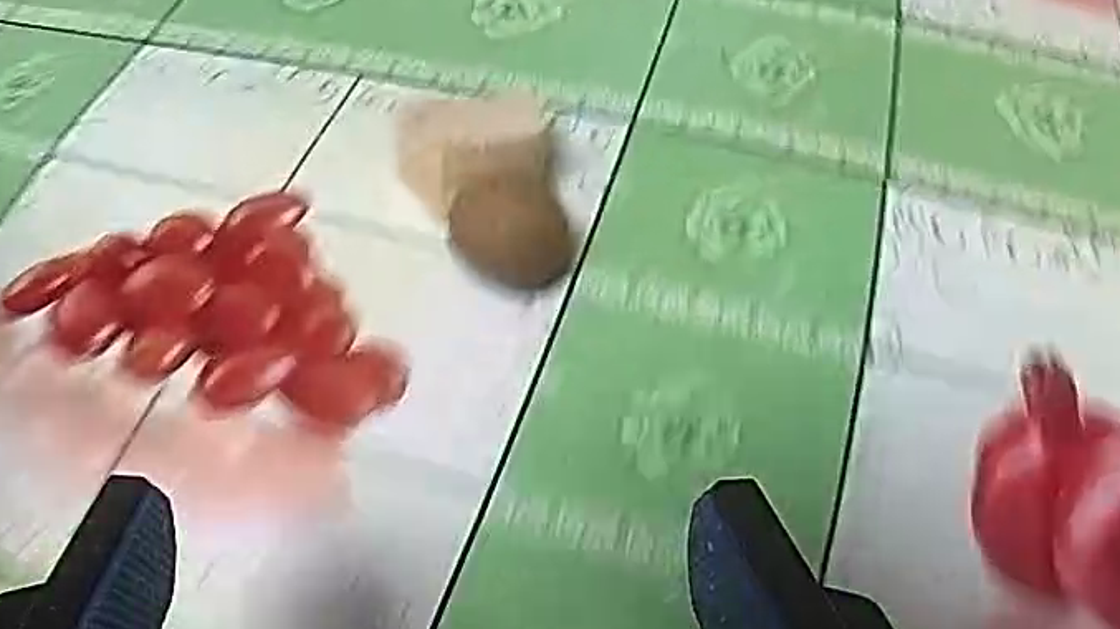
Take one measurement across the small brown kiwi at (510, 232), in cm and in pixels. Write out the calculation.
Real size ≈ 2.2 cm
Edge pixels: (459, 257), (561, 209)
Apparent size = √((561 - 459)² + (257 - 209)²) = 113 px
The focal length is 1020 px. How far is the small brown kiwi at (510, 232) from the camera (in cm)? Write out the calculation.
Depth = focal length × real size / apparent size = 1020 × 2.2 / 113 = 19.9 cm
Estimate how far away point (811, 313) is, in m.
0.186
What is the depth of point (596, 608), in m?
0.154
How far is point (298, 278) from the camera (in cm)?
20.7
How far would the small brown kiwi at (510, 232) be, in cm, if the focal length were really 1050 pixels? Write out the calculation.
Depth = focal length × real size / apparent size = 1050 × 2.2 / 113 = 20.4 cm
